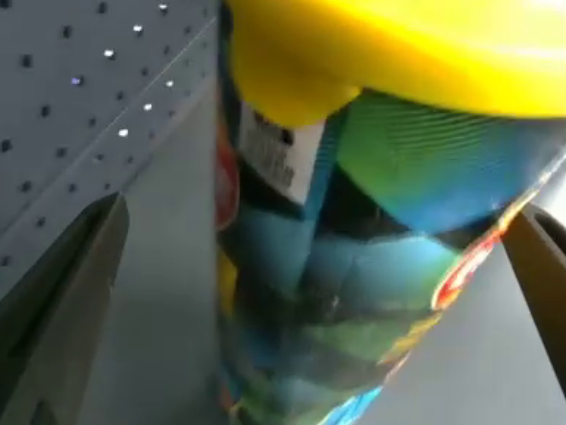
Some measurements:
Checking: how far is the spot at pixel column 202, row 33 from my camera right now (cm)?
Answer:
34.5 centimetres
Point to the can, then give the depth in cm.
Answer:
column 355, row 299, 9.3 centimetres
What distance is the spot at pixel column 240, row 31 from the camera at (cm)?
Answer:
6.6 centimetres
